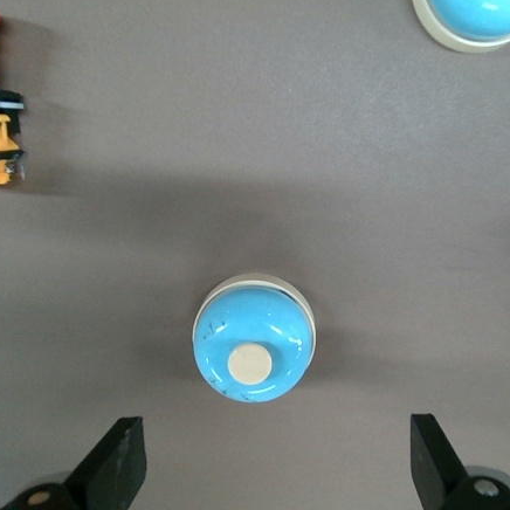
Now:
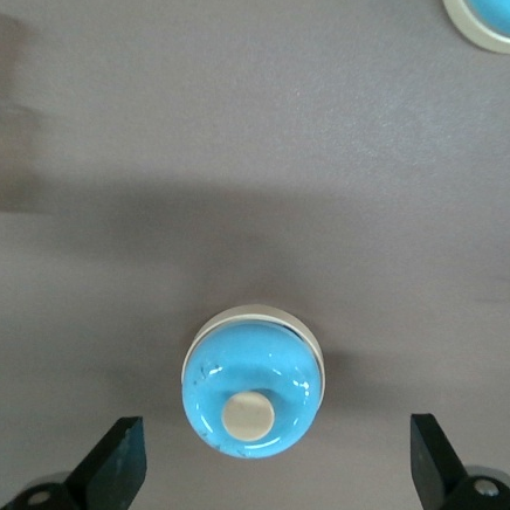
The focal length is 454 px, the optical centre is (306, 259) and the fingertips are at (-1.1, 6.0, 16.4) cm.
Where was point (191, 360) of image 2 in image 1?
[201, 319]
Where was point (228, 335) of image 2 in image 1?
[232, 297]
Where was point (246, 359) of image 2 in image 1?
[247, 317]
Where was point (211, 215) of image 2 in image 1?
[216, 196]
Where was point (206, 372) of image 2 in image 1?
[214, 328]
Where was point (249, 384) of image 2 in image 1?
[251, 338]
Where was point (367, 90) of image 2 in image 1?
[350, 86]
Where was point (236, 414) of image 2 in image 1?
[240, 362]
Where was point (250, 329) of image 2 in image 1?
[251, 292]
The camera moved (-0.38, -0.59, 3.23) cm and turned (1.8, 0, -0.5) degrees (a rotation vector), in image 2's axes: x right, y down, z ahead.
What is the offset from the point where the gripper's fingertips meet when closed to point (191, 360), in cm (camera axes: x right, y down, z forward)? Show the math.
Match in image 1: (201, 319)
Lens distortion: small
Without the rotation = (201, 319) rotated by (-1.8, 0, 0.5) degrees = (200, 333)
Shift in y = 333 − 360 = -27 px
Pixels from centre = 333 − 259 = 74 px
Depth = (focal length × move down − pixels from centre × move ahead) ÷ shift = (454 × (-0.59) − 74 × 3.23) ÷ (-27) = (-267.86 − 239.02) ÷ (-27) = -506.88 ÷ (-27) = 18.8 cm
Right of the camera = (x − centre x) × depth ÷ focal length = (191 − 306) × 18.8 ÷ 454 = -4.8 cm
Down from the camera = (y − centre y) × depth ÷ focal length = (360 − 259) × 18.8 ÷ 454 = 4.2 cm
From the fingertips = (right, down, depth) − fingertips = (-4.8, 4.2, 18.8) − (-1.1, 6.0, 16.4) = (-3.7, -1.8, 2.4) cm
Between the fingers? no
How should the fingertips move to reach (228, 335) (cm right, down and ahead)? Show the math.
Match in image 1: (232, 297)
Lens distortion: small
Without the rotation = (232, 297) rotated by (-1.8, 0, 0.5) degrees = (231, 311)
Shift in y = 311 − 335 = -24 px
Pixels from centre = 311 − 259 = 52 px
Depth = (focal length × move down − pixels from centre × move ahead) ÷ shift = (454 × (-0.59) − 52 × 3.23) ÷ (-24) = (-267.86 − 167.96) ÷ (-24) = -435.82 ÷ (-24) = 18.2 cm
Right of the camera = (x − centre x) × depth ÷ focal length = (228 − 306) × 18.2 ÷ 454 = -3.1 cm
Down from the camera = (y − centre y) × depth ÷ focal length = (335 − 259) × 18.2 ÷ 454 = 3.0 cm
From the fingertips = (right, down, depth) − fingertips = (-3.1, 3.0, 18.2) − (-1.1, 6.0, 16.4) = (-2.0, -3.0, 1.8) cm
Between the fingers? no
